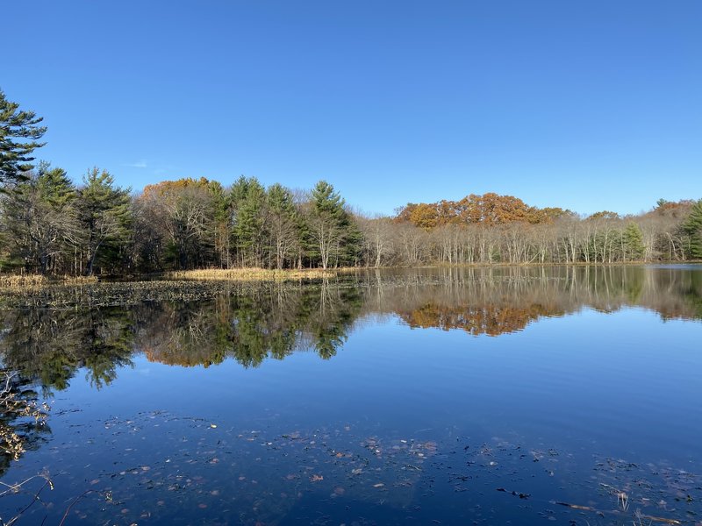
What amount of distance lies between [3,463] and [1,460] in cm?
13

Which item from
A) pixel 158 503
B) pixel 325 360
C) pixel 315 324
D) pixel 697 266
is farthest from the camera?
pixel 697 266

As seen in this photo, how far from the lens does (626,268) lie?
217 feet

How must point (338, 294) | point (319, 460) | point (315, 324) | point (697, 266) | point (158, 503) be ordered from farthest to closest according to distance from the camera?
point (697, 266) → point (338, 294) → point (315, 324) → point (319, 460) → point (158, 503)

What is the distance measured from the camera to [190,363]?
12.7 metres

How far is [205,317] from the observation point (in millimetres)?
20578

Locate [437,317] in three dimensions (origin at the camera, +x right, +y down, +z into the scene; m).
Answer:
(3.78, 2.40, 20.16)

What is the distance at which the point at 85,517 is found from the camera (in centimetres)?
511

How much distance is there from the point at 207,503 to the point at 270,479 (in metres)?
0.84

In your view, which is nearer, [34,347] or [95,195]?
[34,347]

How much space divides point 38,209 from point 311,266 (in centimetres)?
3826

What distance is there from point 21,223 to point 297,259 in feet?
118

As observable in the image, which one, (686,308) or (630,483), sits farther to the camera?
(686,308)

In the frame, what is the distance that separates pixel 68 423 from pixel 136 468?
107 inches

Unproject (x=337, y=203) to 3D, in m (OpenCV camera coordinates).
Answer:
(-1.93, -8.39, 65.31)

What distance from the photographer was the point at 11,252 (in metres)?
38.8

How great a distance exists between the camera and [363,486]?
18.7ft

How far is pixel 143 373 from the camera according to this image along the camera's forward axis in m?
11.7

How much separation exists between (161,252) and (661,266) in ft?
244

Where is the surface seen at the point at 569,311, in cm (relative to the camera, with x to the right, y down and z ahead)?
(1027, 229, 2172)

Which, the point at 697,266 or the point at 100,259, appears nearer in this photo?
the point at 100,259

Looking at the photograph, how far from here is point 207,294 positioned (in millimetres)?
31281

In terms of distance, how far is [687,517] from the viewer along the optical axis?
16.0 feet
